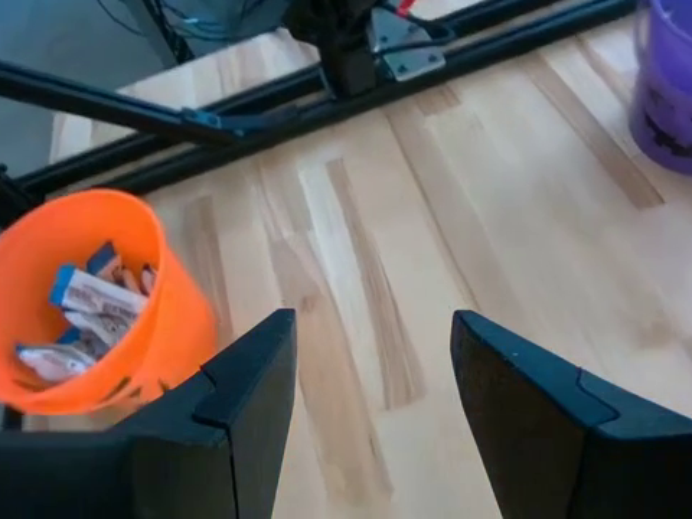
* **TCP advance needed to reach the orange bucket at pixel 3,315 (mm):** 192
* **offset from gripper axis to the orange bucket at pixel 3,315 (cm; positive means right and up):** (-24.5, -9.5)
